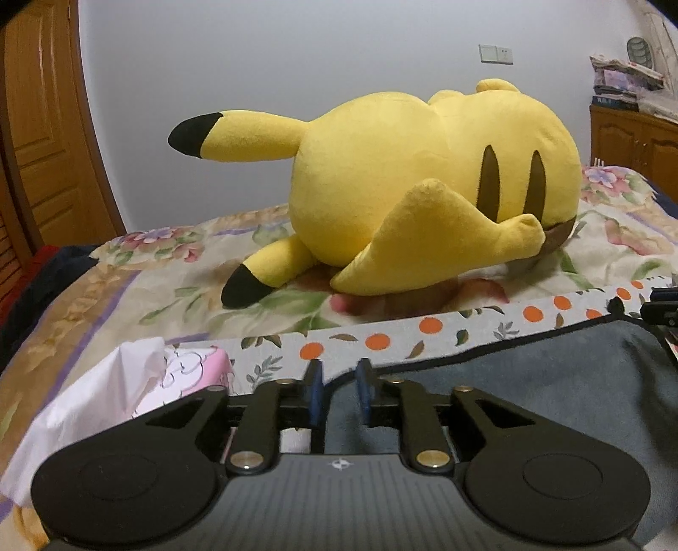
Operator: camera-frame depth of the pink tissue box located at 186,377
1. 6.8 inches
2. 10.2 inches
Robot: 1. 6.8 inches
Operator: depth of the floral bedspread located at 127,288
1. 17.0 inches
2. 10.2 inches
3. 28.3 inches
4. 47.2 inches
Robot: 1. 17.0 inches
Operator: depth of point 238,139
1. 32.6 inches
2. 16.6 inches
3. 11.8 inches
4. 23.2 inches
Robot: 3. 11.8 inches
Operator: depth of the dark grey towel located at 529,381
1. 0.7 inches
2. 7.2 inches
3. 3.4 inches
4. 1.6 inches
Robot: 2. 7.2 inches
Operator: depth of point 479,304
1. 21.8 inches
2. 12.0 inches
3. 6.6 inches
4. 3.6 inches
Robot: 2. 12.0 inches
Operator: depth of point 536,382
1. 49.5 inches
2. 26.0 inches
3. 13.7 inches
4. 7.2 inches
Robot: 4. 7.2 inches
